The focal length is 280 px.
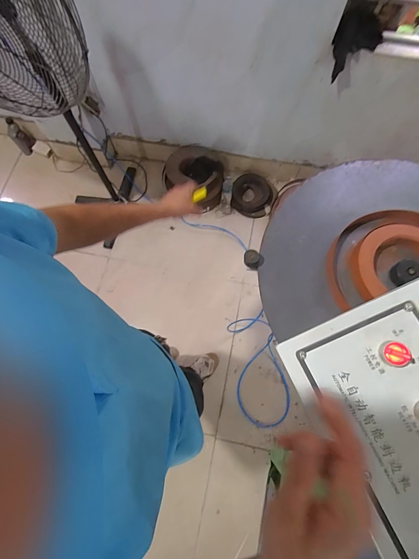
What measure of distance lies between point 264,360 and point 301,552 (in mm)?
1321

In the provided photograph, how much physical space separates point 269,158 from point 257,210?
316mm

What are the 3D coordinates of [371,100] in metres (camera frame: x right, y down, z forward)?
(0.717, -0.792, 1.241)

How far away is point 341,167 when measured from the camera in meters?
0.827

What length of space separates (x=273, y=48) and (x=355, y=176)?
0.769 m

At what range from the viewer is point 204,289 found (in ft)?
5.353

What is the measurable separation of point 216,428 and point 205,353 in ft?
1.210

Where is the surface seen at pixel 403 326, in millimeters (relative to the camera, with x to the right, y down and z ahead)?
(229, 55, 331)

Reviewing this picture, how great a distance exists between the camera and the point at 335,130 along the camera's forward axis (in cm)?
141.7

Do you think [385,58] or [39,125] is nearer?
[385,58]

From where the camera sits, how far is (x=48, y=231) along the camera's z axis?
0.390 meters

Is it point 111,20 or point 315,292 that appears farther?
point 111,20

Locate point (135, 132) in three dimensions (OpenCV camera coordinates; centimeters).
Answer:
(-46.2, -91.6, 175.0)

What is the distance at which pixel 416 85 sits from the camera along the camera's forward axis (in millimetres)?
1164

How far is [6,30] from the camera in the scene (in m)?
0.784

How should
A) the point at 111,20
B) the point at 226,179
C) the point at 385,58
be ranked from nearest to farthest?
1. the point at 385,58
2. the point at 111,20
3. the point at 226,179

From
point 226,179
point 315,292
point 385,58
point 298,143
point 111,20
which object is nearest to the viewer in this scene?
point 315,292

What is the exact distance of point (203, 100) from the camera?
4.845 ft

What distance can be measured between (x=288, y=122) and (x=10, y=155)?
6.058 feet

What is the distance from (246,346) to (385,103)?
1307 mm

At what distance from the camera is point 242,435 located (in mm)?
1372

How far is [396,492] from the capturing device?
30.1cm

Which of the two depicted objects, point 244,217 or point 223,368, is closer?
point 223,368
